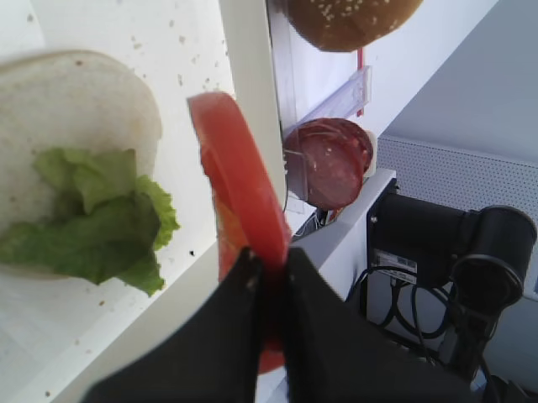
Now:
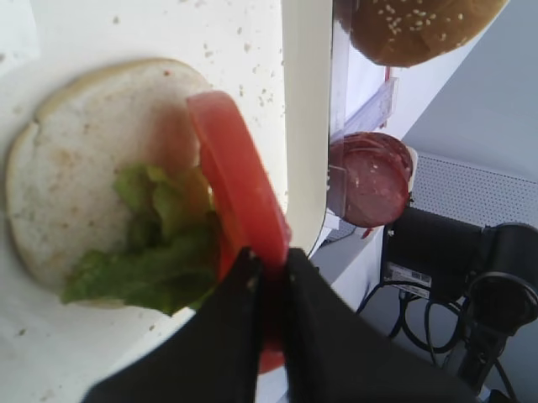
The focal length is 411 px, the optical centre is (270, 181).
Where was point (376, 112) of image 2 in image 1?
[349, 100]
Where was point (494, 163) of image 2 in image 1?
[509, 151]
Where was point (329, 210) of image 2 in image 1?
[292, 194]
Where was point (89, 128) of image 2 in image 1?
[2, 114]
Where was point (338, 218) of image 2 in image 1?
[302, 202]
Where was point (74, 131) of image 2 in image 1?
out of view
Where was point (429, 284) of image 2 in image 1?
[415, 269]
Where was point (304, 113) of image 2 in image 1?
[254, 101]
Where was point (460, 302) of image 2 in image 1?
[446, 288]
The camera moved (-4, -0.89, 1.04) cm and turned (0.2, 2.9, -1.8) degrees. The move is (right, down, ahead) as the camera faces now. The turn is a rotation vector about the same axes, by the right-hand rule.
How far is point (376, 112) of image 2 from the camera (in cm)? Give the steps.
Match in image 1: (349, 100)
Lens distortion: small
Without the rotation = (349, 100) rotated by (-0.2, -2.9, 1.8) degrees = (330, 104)
Parallax in x = 330 - 376 = -46 px
Pixels from centre = 330 - 270 = 60 px
Depth = (focal length * move right - pixels from centre * move ahead) / parallax = (411 * (-4) - 60 * 1.04) / (-46) = (-1644 - 62.4) / (-46) = -1706.4 / (-46) = 37.1 cm
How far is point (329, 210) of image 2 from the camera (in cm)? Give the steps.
Match in image 1: (292, 194)
Lens distortion: small
Without the rotation = (292, 194) rotated by (-0.2, -2.9, 1.8) degrees = (271, 196)
Parallax in x = 271 - 329 = -58 px
Pixels from centre = 271 - 270 = 1 px
Depth = (focal length * move right - pixels from centre * move ahead) / parallax = (411 * (-4) - 1 * 1.04) / (-58) = (-1644 - 1.04) / (-58) = -1645.04 / (-58) = 28.4 cm
